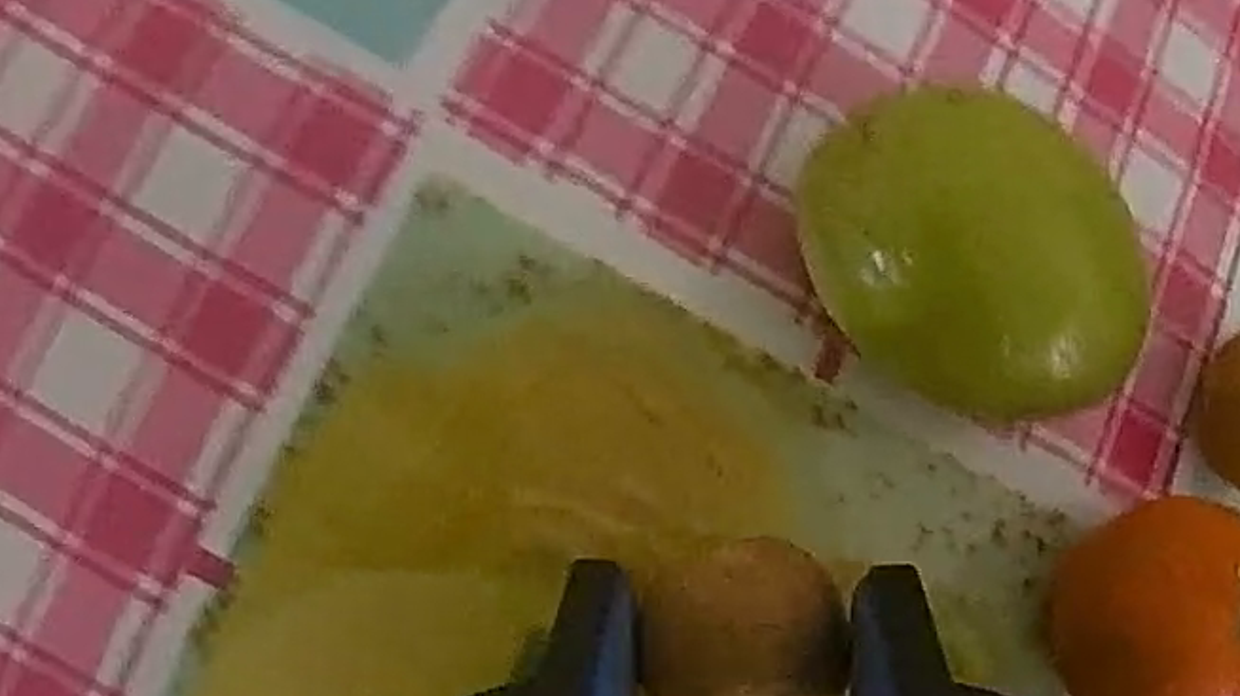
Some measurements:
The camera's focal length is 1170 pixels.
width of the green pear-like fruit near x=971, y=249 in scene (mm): 41
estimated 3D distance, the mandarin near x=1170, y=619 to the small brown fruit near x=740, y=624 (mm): 60
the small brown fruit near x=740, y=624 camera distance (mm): 121
